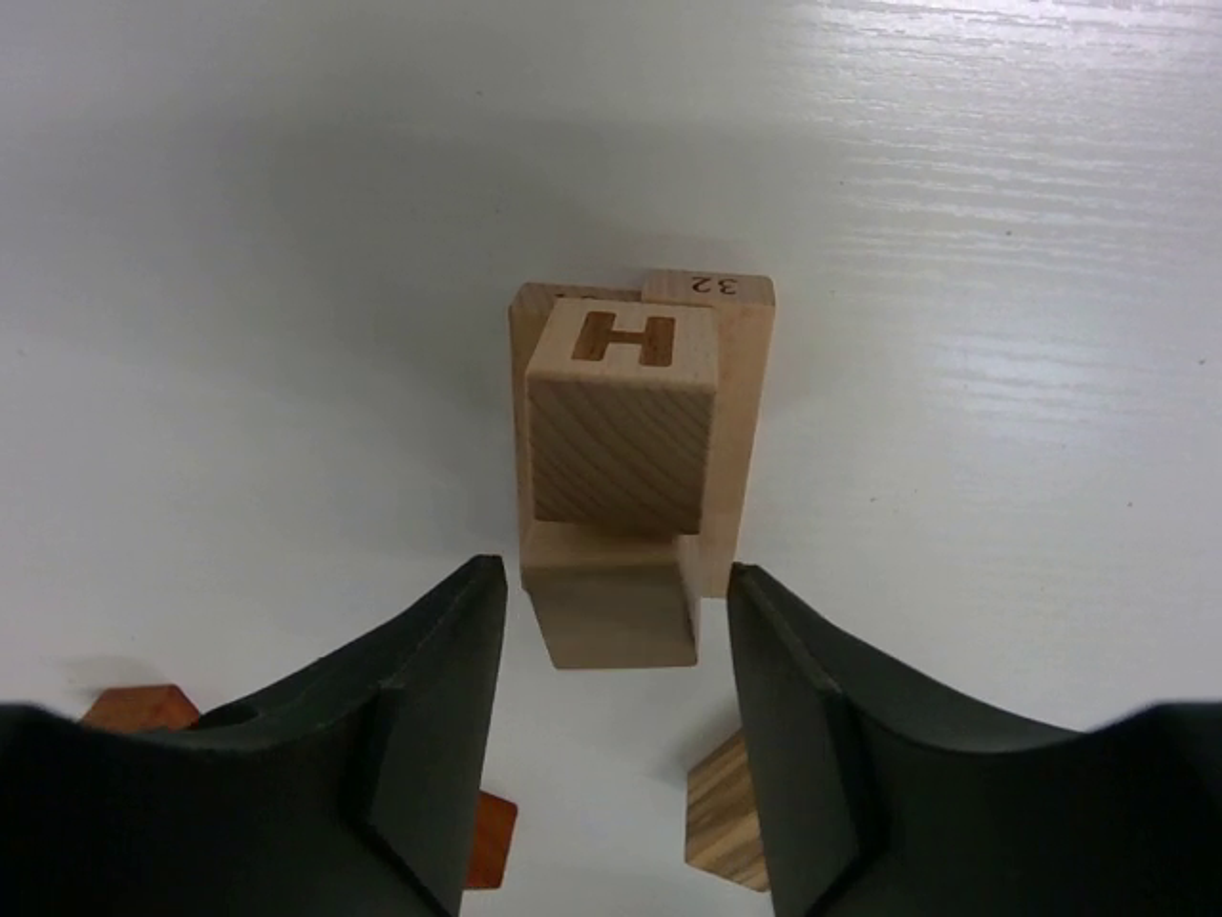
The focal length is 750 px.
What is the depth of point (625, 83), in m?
0.129
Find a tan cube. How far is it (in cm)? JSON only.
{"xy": [621, 373], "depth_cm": 11.6}
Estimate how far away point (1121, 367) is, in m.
0.150
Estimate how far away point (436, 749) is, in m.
0.094
